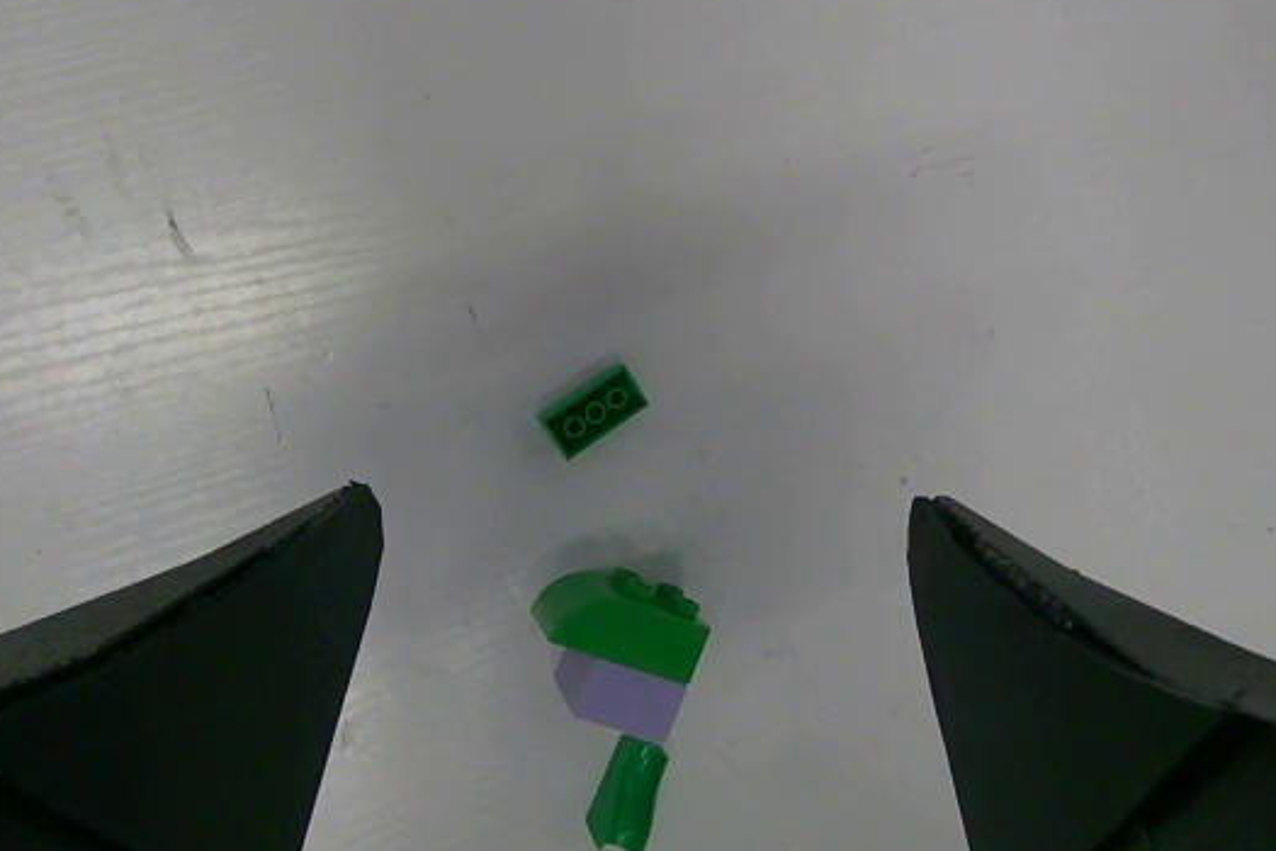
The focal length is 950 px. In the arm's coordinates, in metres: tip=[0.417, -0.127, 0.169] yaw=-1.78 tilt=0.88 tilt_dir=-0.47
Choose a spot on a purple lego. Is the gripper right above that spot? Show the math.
Purple lego: at (630, 701)
Spot straight below the gripper: (512, 433)
Offset right in the picture ≈ 0.033 m
Offset up in the picture ≈ -0.079 m
Picture right, in the arm's axes = (cos(yaw), sin(yaw)) = (cos(-1.78), sin(-1.78)) = (-0.208, -0.978)
Picture up, in the arm's axes = (-sin(yaw), cos(yaw)) = (0.978, -0.208)
Move = offset right × picture right + offset up × picture up = 0.033 × (-0.208, -0.978) + (-0.079) × (0.978, -0.208) = (-0.084, -0.016) m
Goal = tip + move = (0.417, -0.127) + (-0.084, -0.016) = (0.333, -0.143) m
Length of the move = √((-0.084)² + (-0.016)²) = 0.086 m
Lined up (within 0.02 m)? 0.086 ≥ 0.02, so no
